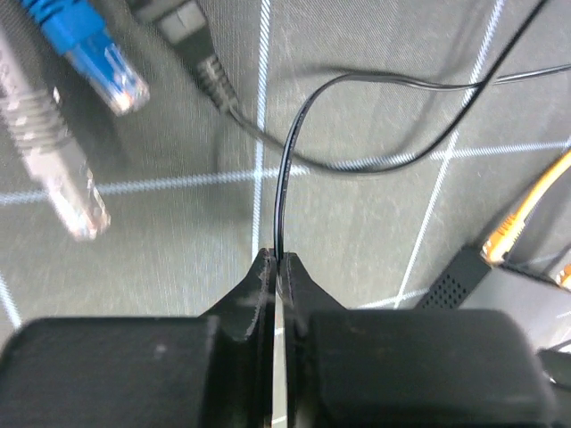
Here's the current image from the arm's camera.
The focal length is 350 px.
Prompt: Who's farther from the camera here, the surface at (x=70, y=169) or the surface at (x=489, y=61)?
Response: the surface at (x=489, y=61)

Prompt: How far does the surface at (x=116, y=245) lie from the point of view of this shot? I need it in millimetres.
Response: 146 millimetres

Prompt: With the surface at (x=155, y=96) as zero, what's the depth of the surface at (x=428, y=234)? I need it in millimetres.
Response: 100 millimetres

Prompt: distance camera the surface at (x=244, y=193)
I need it in millimetres.
Response: 157 millimetres

Prompt: The surface at (x=489, y=61) to the surface at (x=155, y=96), how far? I need it in millimetres.
Response: 157 millimetres

